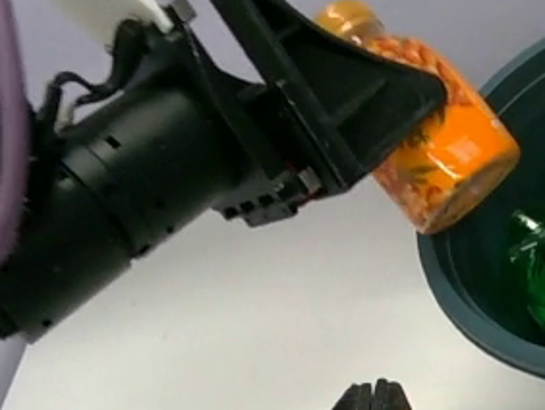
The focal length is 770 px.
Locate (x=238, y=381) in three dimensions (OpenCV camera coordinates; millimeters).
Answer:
(-33, 176, 758)

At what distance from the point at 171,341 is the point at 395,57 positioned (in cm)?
58.2

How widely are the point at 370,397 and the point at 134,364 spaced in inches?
30.40

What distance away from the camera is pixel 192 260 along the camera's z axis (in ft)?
3.052

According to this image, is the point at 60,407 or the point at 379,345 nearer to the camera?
the point at 379,345

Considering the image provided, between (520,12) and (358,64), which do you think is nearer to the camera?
(358,64)

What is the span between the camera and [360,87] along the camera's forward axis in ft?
1.033

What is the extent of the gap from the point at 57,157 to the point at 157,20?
6.2 cm

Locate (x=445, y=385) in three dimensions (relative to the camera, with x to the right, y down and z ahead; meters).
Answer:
(0.142, 0.149, 0.611)

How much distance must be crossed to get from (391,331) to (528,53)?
0.327 metres

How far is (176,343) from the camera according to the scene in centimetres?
85.2

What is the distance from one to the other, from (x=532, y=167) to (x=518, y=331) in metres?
0.107

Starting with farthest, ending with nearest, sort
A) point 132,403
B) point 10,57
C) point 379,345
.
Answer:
point 132,403 → point 379,345 → point 10,57

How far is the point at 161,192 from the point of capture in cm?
28.7

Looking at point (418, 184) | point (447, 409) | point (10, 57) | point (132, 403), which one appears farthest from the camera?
point (132, 403)

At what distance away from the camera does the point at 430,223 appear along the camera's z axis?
349mm

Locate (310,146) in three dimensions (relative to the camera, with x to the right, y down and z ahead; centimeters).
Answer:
(1.5, -2.2, 29.5)

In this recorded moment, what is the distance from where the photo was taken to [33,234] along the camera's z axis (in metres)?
0.268

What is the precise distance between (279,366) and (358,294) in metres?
0.104

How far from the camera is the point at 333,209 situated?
833 millimetres

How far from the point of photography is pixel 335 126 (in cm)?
29.6

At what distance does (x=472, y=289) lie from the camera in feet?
1.253

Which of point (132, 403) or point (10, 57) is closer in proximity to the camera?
point (10, 57)
